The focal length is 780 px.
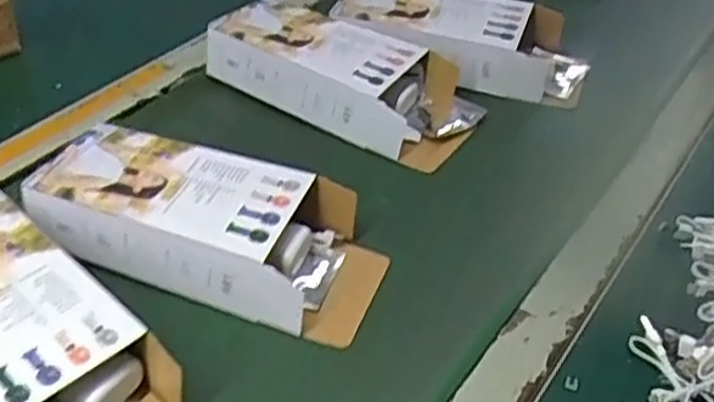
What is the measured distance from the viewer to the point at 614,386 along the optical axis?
1.616 ft

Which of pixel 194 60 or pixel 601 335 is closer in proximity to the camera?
pixel 601 335

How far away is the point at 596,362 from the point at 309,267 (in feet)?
0.71

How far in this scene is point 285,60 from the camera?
0.69m

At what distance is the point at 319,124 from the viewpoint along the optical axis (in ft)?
2.32

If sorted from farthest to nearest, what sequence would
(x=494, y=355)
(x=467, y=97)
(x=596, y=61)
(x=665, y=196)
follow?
(x=596, y=61), (x=467, y=97), (x=665, y=196), (x=494, y=355)

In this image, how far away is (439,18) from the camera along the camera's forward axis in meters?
0.77

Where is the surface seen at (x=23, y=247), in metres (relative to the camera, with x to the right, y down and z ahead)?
(-0.219, 0.030, 0.506)

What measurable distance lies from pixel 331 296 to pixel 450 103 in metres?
0.27

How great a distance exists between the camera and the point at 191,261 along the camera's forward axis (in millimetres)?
530

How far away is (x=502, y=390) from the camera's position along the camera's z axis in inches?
19.43

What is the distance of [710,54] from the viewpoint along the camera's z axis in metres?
0.79

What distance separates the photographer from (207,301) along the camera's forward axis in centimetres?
54.6

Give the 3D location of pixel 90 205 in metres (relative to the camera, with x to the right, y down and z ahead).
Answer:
(-0.185, 0.003, 0.534)

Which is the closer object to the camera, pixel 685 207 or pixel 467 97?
pixel 685 207

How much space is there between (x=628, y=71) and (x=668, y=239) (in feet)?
2.03

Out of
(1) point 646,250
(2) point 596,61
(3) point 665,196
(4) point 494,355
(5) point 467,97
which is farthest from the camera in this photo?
(2) point 596,61

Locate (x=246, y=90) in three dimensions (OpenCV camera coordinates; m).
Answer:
(-0.105, -0.105, 0.734)

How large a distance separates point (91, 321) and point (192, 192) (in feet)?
0.42

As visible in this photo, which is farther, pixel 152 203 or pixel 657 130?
pixel 657 130

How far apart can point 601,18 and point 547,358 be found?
2.041 feet

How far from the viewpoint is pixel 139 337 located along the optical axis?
45.6cm

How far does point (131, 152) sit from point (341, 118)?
0.19 metres
